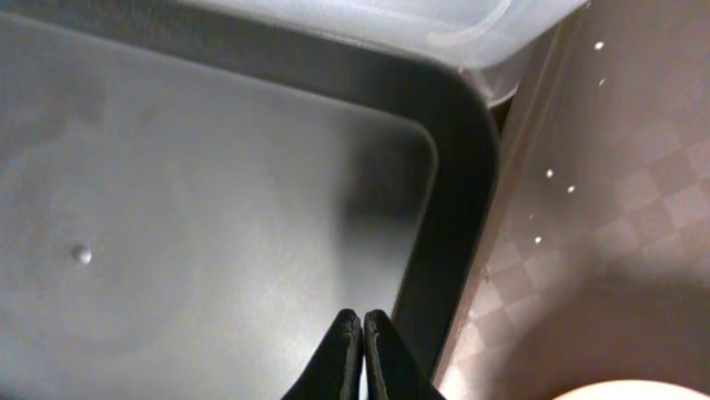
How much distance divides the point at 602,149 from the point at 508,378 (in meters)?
0.088

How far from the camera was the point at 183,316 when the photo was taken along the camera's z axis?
0.455ft

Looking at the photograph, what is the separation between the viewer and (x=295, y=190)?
130mm

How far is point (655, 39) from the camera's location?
117mm

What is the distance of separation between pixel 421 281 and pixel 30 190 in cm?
15.5

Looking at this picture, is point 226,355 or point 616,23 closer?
point 616,23

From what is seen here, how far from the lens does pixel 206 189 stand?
133 mm

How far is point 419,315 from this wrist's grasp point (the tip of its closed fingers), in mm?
43

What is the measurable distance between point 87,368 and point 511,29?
20.4 centimetres

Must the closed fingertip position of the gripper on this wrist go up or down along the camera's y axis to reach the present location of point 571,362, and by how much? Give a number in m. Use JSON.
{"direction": "down", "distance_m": 0.025}

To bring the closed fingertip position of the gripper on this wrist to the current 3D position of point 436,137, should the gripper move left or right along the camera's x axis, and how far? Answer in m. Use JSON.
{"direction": "right", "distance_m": 0.028}

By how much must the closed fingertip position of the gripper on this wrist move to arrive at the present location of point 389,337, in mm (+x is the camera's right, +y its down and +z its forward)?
(8, -5, -20)

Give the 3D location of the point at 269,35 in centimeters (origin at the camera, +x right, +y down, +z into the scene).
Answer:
(-3.1, -5.7, 12.4)

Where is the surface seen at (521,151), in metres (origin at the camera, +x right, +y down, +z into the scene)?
(0.056, -0.017, 0.123)

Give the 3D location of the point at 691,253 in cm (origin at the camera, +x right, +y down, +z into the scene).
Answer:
(11.5, 1.8, 12.2)

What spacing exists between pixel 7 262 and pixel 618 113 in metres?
0.236

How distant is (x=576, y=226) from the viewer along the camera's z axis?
4.91 inches

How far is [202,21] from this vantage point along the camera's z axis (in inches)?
4.90

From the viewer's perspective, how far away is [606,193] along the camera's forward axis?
123mm

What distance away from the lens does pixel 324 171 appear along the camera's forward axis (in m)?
0.129

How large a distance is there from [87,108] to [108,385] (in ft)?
0.363

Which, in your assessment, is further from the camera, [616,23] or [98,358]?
[98,358]

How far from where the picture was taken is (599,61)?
0.119 m

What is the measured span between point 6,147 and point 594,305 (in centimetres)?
22.8
